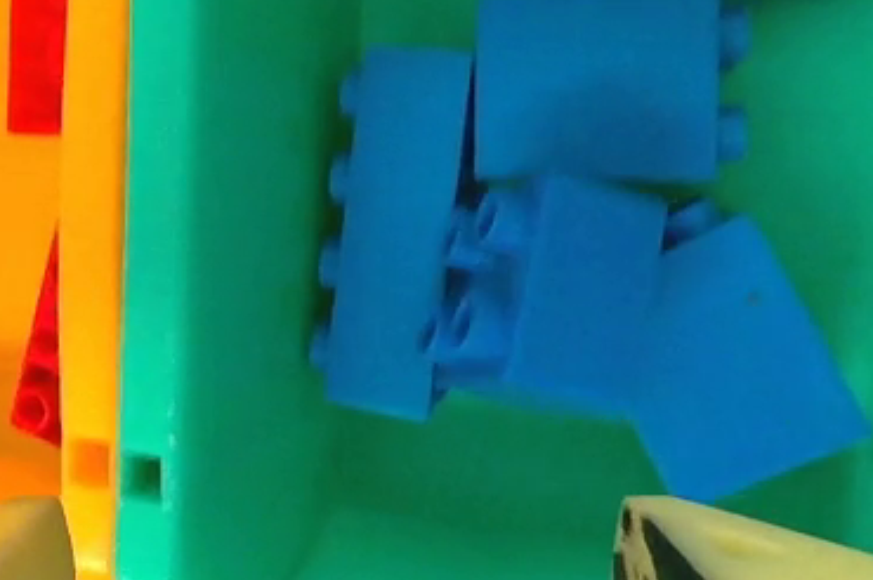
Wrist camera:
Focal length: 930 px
Q1. Would it be wrong to say the gripper is to the left of the blue brick at (x=598, y=86) in the wrist camera image?
A) yes
B) no
A1. B

Q2. If I push the blue brick at (x=598, y=86) from its right side, will it move toward the centre or away from the centre of the photo?
A) toward the centre
B) away from the centre
A2. A

